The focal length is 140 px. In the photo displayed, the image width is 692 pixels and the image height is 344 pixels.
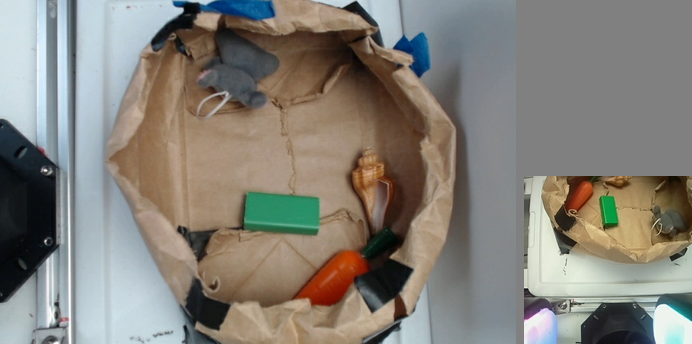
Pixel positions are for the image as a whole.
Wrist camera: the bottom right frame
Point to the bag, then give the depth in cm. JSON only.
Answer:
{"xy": [599, 244], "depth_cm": 17.3}

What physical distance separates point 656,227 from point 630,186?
111 millimetres

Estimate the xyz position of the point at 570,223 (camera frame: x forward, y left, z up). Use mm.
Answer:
(176, 50, 49)

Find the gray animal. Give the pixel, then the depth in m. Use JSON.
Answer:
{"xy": [668, 220], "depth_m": 0.241}

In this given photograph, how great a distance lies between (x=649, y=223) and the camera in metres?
0.292

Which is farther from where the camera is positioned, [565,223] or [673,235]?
[673,235]

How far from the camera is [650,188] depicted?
29.8 cm

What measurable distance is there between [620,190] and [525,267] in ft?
0.921

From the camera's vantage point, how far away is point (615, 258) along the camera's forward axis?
7.25 inches

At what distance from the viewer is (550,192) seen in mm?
198

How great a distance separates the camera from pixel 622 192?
0.298 m

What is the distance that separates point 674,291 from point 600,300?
162mm

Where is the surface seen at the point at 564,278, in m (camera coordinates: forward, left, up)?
(0.290, 0.095, -0.040)

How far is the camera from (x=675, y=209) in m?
0.278

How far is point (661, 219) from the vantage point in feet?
0.800

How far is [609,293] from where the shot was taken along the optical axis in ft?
0.949

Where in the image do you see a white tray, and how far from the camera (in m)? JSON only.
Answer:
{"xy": [618, 277], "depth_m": 0.293}

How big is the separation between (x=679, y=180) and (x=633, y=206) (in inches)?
4.00

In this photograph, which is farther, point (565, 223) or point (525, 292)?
point (525, 292)
